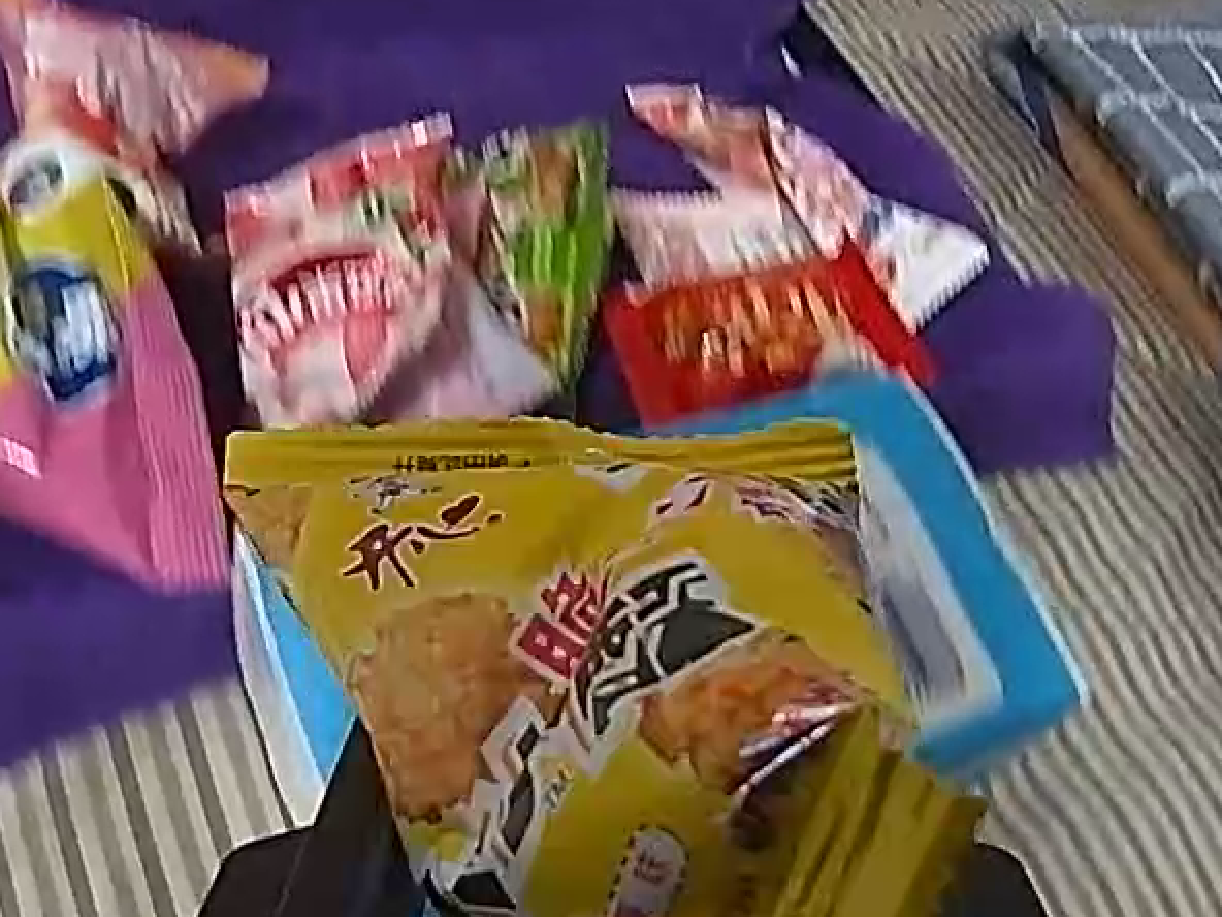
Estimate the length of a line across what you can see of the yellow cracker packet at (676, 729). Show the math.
True size: about 4.0 cm
Opposite edges: (414, 861), (879, 628)
Size in pixels = sqrt((879 - 414)^2 + (861 - 628)^2) = 520 px
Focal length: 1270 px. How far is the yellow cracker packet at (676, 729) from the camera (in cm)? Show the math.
Distance from the camera = focal length * true size / size in pixels = 1270 * 4.0 / 520 = 9.8 cm
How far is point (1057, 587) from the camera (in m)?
0.344
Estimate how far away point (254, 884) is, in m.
0.088
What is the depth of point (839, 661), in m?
0.089
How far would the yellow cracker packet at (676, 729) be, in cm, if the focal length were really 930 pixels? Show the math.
Distance from the camera = focal length * true size / size in pixels = 930 * 4.0 / 520 = 7.2 cm
